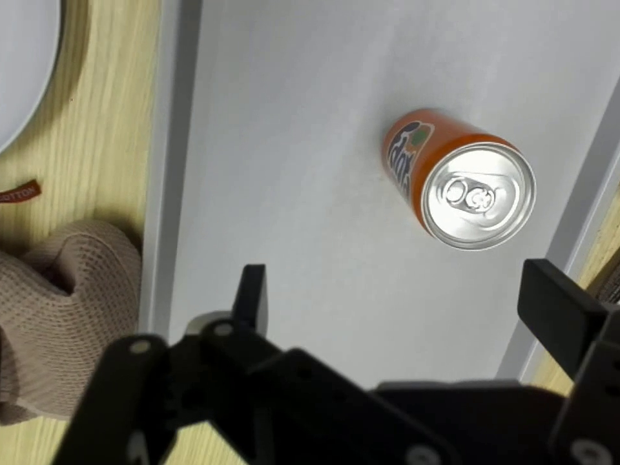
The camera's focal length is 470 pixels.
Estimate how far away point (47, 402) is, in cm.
34.2
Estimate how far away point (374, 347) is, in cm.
37.4
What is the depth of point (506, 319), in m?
0.366
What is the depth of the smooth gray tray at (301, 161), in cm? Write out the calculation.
Actual size ≈ 30.8 cm
Opposite edges: (148, 192), (612, 192)
Size in the image = 612 − 148 = 464 px
Distance from the camera = focal length × actual size ÷ size in the image = 470 × 30.8 ÷ 464 = 31.2 cm
